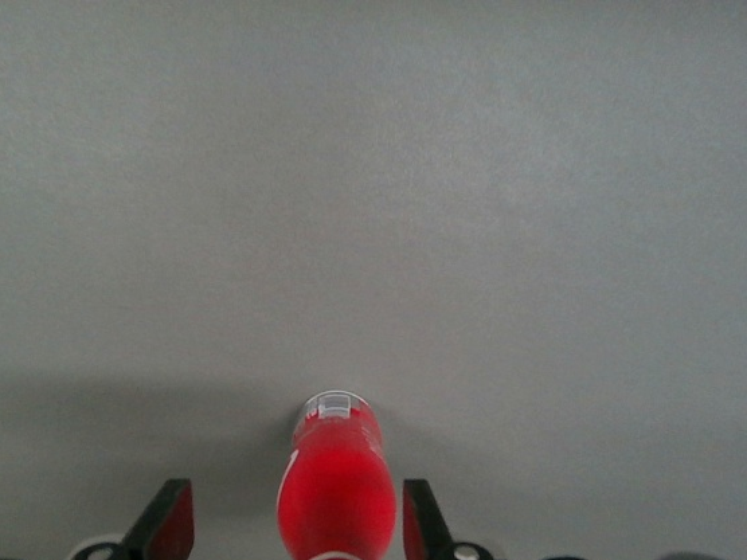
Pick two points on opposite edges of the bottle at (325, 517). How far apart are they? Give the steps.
True size ≈ 4.7 cm
Edges: (278, 517), (394, 517)
Size in pixels = 394 - 278 = 116 px
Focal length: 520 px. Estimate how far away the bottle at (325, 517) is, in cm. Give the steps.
Depth = focal length · true size / size in pixels = 520 · 4.7 / 116 = 21.1 cm
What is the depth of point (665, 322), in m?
0.323
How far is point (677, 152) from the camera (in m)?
0.311
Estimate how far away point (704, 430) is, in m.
0.331
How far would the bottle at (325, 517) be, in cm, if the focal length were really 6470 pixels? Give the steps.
Depth = focal length · true size / size in pixels = 6470 · 4.7 / 116 = 262.1 cm
